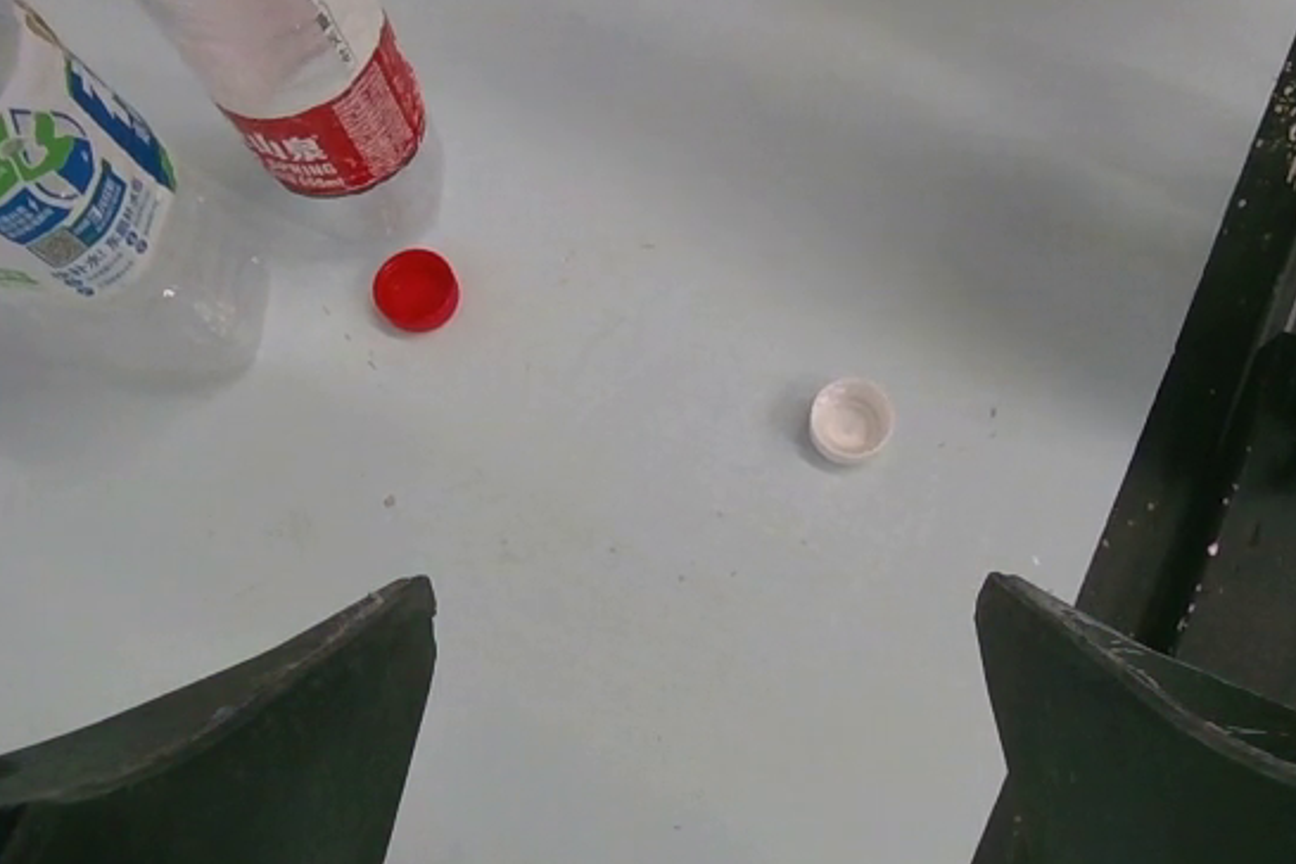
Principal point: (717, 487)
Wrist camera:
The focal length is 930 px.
Query: In the camera's frame, with x right, y down, z forward, what is the (x, y, z) position of the red label in millimetres?
Result: (-122, -116, 310)
